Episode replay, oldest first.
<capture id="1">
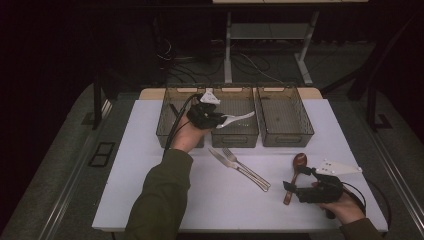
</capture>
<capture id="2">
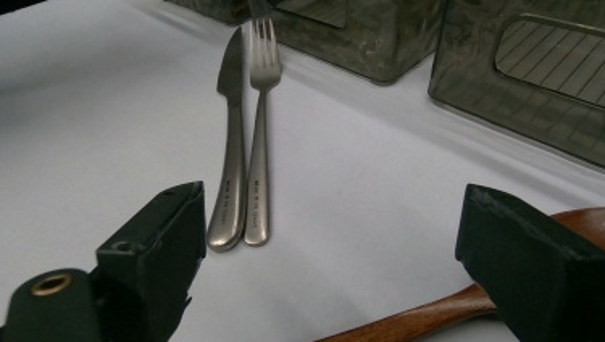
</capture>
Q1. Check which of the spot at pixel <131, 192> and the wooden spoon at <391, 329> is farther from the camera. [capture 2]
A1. The spot at pixel <131, 192>

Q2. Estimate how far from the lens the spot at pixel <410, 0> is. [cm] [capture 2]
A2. Approx. 21.1 centimetres

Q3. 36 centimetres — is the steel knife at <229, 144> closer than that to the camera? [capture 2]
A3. Yes

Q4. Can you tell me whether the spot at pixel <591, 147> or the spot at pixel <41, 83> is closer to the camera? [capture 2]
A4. The spot at pixel <591, 147>

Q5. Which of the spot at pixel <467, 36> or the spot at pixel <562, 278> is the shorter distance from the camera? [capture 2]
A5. The spot at pixel <562, 278>

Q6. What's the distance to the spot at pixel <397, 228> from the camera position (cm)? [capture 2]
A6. Approx. 16.1 centimetres

